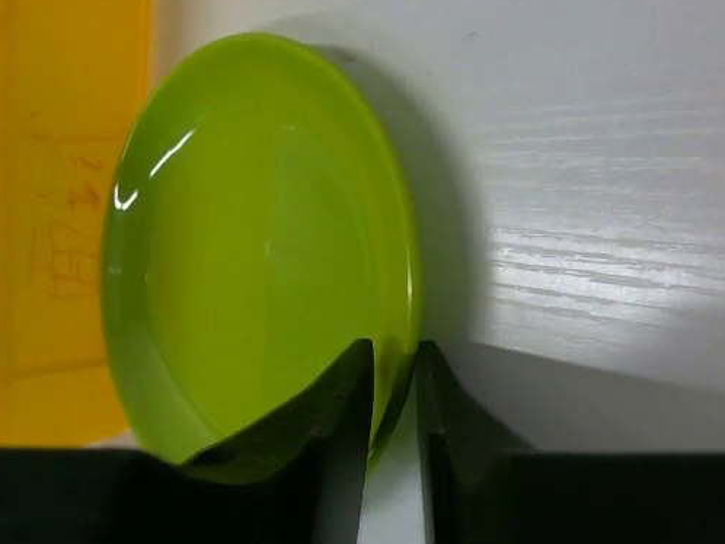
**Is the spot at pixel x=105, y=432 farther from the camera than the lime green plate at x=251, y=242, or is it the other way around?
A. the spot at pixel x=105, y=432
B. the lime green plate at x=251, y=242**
A. the spot at pixel x=105, y=432

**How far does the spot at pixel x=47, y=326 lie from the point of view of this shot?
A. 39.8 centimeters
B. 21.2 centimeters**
B. 21.2 centimeters

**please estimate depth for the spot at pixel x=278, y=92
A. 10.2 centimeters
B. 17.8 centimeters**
B. 17.8 centimeters

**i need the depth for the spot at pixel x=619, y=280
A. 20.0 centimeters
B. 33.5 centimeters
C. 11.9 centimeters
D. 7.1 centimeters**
C. 11.9 centimeters

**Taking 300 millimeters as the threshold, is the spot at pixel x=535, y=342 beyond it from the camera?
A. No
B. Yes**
A. No

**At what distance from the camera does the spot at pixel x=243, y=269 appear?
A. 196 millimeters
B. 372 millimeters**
A. 196 millimeters

